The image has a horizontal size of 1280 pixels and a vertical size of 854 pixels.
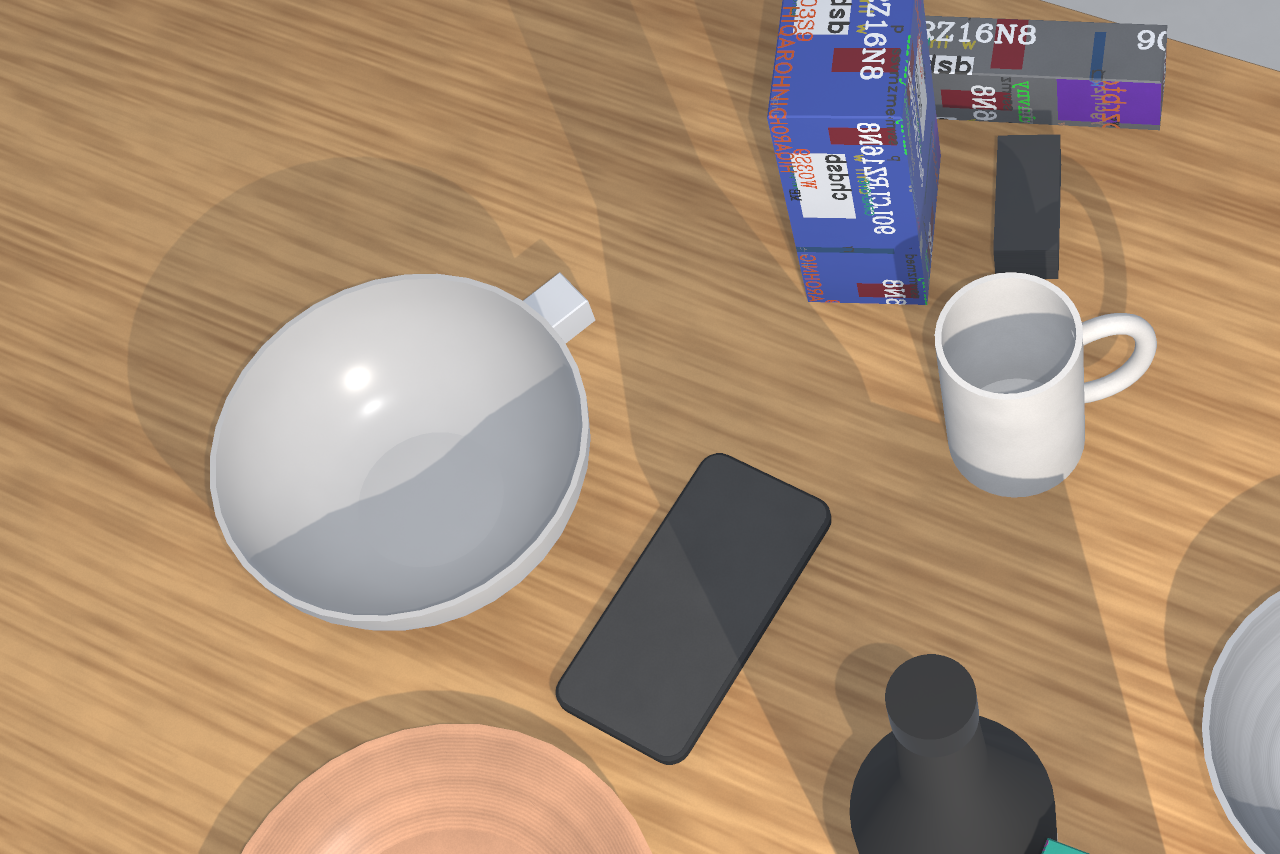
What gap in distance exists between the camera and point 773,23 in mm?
1278

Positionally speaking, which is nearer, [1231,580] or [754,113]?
[1231,580]

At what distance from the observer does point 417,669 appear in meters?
1.134

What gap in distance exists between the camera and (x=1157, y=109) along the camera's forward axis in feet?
3.889

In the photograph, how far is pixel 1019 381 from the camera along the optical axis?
3.753ft

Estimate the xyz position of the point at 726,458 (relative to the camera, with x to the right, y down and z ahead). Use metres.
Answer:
(0.043, 0.016, 1.148)

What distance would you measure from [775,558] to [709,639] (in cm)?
5.2

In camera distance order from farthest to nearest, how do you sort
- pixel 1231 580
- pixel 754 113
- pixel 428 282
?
pixel 754 113 > pixel 428 282 > pixel 1231 580

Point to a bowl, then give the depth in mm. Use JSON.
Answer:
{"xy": [401, 452], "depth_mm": 1188}

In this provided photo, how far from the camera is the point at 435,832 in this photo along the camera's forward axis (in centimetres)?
108.8

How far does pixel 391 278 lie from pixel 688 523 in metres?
0.194

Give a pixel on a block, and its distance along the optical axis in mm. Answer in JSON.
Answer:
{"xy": [562, 307], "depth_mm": 1191}

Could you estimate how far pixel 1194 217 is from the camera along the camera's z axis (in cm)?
117.4

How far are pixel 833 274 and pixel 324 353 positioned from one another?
26.1 cm

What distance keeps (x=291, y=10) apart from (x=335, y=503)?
0.330m

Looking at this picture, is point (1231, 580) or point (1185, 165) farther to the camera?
point (1185, 165)

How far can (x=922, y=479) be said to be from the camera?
1133mm

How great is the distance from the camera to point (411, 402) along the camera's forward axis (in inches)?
47.05

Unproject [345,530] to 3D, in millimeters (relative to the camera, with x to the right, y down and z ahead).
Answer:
(-149, 52, 1170)
